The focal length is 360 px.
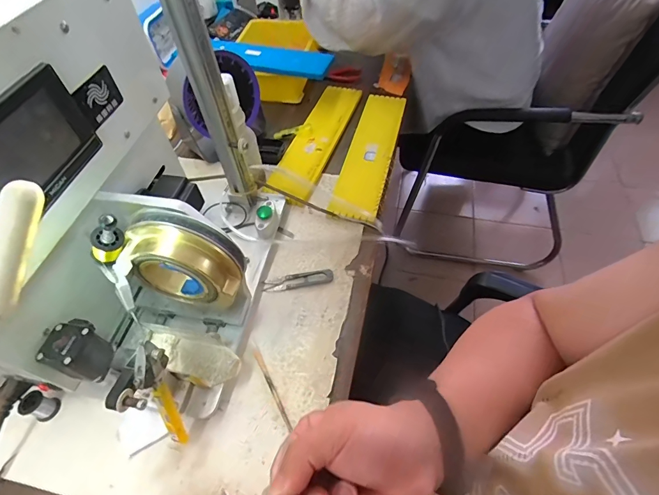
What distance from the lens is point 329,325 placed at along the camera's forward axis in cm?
48.8

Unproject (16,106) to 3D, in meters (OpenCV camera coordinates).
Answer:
(-0.249, -0.112, 0.285)

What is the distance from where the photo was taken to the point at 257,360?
1.513 feet

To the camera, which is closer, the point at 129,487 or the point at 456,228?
the point at 129,487

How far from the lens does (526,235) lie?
1376 mm

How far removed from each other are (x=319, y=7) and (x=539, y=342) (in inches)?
28.85

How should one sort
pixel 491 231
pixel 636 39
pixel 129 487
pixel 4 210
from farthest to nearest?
1. pixel 491 231
2. pixel 636 39
3. pixel 129 487
4. pixel 4 210

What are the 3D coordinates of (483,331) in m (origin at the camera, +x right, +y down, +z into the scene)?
(0.153, 0.083, 0.357)

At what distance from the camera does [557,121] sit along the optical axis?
0.817 meters

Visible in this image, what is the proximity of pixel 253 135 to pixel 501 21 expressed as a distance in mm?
465

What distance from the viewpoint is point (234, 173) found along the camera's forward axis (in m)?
0.519

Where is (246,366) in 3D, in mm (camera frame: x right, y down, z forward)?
(-106, 151, 456)

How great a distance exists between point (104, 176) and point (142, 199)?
0.083m

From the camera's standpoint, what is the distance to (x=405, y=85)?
0.799m

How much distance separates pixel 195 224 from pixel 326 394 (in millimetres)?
251

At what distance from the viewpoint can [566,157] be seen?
0.954m

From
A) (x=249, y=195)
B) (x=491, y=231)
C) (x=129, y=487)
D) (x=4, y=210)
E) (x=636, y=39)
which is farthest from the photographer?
(x=491, y=231)

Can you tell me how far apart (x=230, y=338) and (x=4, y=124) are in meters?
0.308

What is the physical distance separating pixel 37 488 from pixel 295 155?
569 mm

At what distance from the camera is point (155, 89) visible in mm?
447

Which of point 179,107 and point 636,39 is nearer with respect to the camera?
point 179,107

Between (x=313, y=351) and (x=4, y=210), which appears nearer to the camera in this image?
(x=4, y=210)

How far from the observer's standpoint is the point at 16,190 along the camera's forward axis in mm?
224
